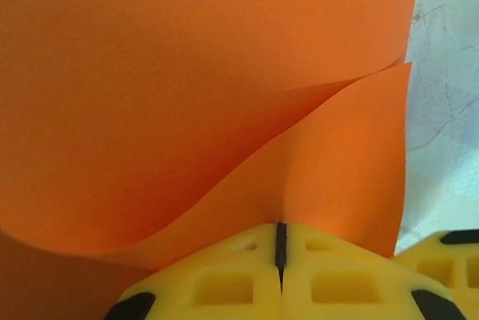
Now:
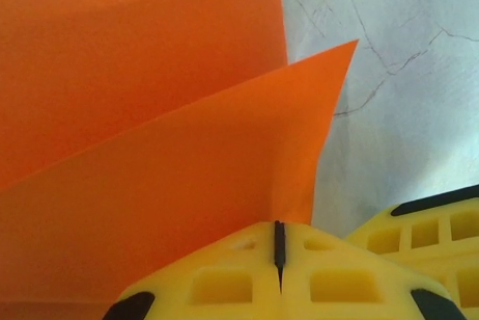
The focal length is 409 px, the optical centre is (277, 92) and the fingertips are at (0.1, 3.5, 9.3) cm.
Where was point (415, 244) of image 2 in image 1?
[472, 283]
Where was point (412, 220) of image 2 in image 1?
[465, 253]
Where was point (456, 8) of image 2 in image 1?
out of view
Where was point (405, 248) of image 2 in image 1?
[461, 285]
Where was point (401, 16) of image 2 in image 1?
[471, 68]
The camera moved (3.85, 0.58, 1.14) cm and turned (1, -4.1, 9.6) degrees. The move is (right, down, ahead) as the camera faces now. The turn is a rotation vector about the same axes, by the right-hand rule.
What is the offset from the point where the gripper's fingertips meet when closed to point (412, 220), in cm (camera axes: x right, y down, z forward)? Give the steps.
Match in image 1: (465, 253)
Lens distortion: small
Without the rotation = (465, 253) rotated by (-1, 4.1, -9.6) degrees = (529, 230)
Shift in x = 529 − 412 = 117 px
Pixels from centre = 529 − 277 = 252 px
Depth = (focal length × move right − pixels from centre × move ahead) / shift = (409 × 3.85 − 252 × 1.14) / 117 = (1574.65 − 287.28) / 117 = 1287.37 / 117 = 11.0 cm
Right of the camera = (x − centre x) × depth / focal length = (412 − 277) × 11.0 / 409 = 3.6 cm
Down from the camera = (y − centre y) × depth / focal length = (220 − 92) × 11.0 / 409 = 3.4 cm
Offset = (right, down, depth) − fingertips = (3.6, 3.4, 11.0) − (0.1, 3.5, 9.3) = (3.5, -0.1, 1.7) cm
Is that point where the fingertips would close? maybe
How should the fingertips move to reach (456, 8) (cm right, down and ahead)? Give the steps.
Match in image 1: out of view, so can't triangulate
Estimated depth ≈ 15.6 cm
Right of the camera = (x − centre x) × depth / focal length = (456 − 277) × 15.6 / 409 = 6.8 cm
Down from the camera = (y − centre y) × depth / focal length = (8 − 92) × 15.6 / 409 = -3.2 cm
Offset = (right, down, depth) − fingertips = (6.8, -3.2, 15.6) − (0.1, 3.5, 9.3) = (6.7, -6.7, 6.3) cm
Is that point where the fingertips would close? no
